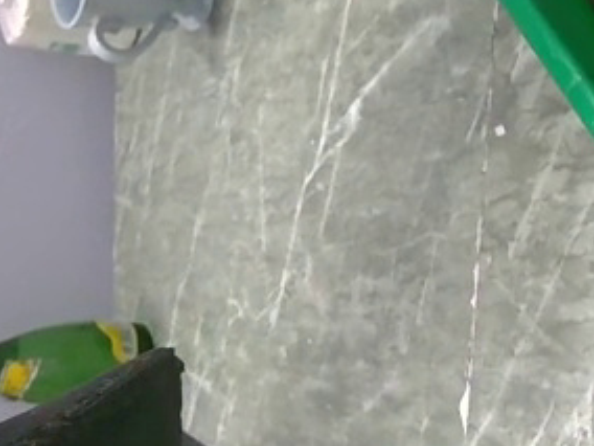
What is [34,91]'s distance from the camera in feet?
2.672

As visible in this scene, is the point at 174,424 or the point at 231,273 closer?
the point at 174,424

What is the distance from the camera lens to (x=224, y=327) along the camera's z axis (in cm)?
63.4

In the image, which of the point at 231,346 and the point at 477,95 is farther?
the point at 231,346

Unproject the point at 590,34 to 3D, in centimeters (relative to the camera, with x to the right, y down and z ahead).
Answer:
(10.4, -6.8, 28.3)

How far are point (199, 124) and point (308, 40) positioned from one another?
16.2 cm

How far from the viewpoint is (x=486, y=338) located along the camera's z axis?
1.288 ft

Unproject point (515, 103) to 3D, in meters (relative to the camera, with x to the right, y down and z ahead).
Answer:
(0.101, -0.056, 0.375)

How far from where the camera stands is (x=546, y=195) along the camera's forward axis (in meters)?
0.358

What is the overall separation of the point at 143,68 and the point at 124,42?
0.463 ft

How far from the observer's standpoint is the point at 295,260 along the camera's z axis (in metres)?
0.544

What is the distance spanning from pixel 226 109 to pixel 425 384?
28.0 centimetres

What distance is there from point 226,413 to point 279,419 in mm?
78

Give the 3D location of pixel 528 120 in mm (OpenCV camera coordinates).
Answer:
(105, -47, 369)

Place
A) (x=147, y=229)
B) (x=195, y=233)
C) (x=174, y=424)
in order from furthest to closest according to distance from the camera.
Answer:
(x=147, y=229), (x=195, y=233), (x=174, y=424)

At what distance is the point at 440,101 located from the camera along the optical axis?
0.421 m

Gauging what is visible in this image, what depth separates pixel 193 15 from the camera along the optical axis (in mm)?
638

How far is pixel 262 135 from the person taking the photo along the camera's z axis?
1.903 ft

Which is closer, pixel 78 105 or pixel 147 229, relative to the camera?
pixel 147 229

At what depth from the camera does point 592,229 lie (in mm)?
336

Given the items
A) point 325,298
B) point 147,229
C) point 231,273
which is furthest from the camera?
point 147,229

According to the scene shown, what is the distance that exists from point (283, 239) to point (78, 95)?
0.362 meters

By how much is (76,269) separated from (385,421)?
0.467 m
